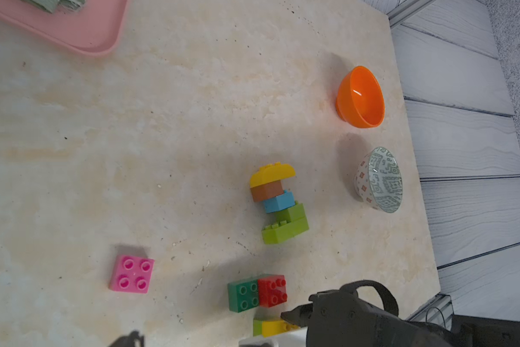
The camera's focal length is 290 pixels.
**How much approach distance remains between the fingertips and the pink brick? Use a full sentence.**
The along-axis distance from the fingertips to the pink brick works out to 149 mm.

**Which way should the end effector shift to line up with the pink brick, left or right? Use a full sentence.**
The lateral correction needed for the pink brick is to the left.

